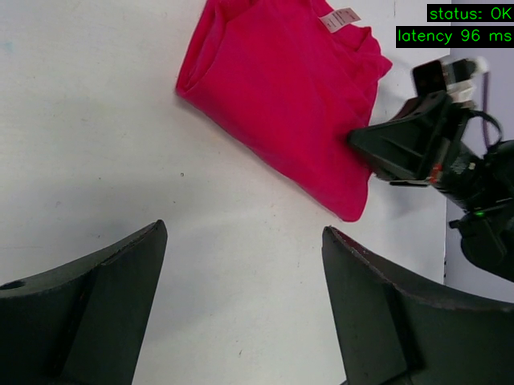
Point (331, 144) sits 332 millimeters from the camera.
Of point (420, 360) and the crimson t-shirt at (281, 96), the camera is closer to point (420, 360).
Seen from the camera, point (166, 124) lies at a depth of 240 millimeters.
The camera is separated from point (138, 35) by 222 millimeters.
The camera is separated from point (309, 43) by 324 millimeters.
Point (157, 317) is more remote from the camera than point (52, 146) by 52 millimeters.
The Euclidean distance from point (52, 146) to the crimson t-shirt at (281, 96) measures 175 millimeters.
